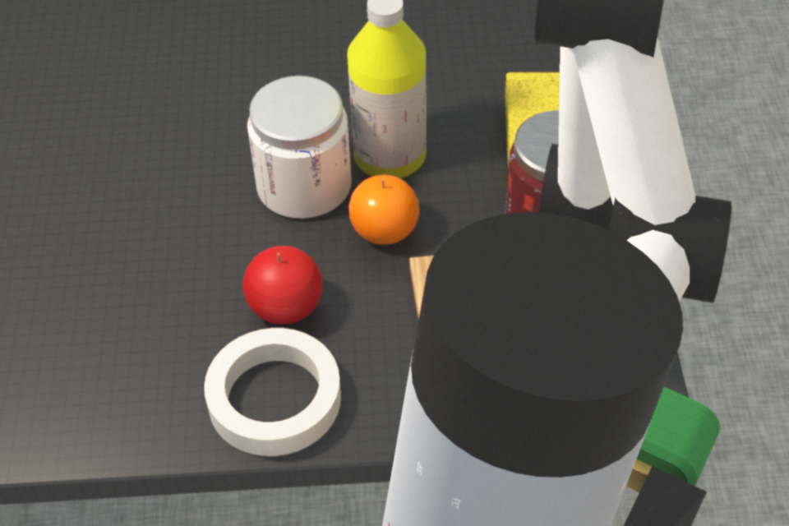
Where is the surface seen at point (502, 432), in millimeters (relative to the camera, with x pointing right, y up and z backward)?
(35, -55, -422)

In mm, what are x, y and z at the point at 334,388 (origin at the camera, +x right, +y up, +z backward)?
(-47, -99, -1027)

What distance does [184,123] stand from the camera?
125.8cm

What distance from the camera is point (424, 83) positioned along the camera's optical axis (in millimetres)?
1147

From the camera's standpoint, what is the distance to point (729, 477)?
204.1cm

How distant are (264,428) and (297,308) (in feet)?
0.364

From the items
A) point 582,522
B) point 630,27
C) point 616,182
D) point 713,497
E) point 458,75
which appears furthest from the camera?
point 713,497

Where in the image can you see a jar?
(300, 146)

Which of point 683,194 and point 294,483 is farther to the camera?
point 294,483

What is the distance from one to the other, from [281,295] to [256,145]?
0.146 metres

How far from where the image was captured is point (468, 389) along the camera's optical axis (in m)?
0.418

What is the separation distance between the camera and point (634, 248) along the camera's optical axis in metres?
0.460

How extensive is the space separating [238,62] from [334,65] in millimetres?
98

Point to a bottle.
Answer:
(387,93)

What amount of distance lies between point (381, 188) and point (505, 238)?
668 mm

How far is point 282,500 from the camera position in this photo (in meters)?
2.032

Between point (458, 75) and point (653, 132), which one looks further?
point (458, 75)

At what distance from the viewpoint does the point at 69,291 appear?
3.698 ft

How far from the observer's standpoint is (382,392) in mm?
1053
